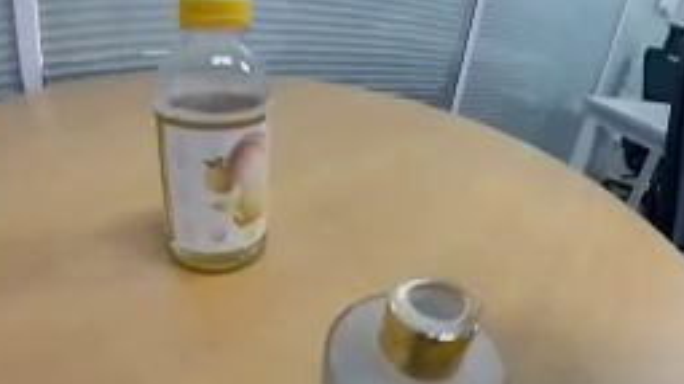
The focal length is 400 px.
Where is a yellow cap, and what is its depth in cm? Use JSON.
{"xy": [199, 12], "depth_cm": 18.5}
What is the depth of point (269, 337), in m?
0.226
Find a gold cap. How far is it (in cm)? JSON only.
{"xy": [427, 337], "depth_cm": 11.5}
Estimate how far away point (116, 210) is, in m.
0.299
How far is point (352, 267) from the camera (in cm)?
29.6
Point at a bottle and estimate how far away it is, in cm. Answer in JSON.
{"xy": [213, 84], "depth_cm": 20.5}
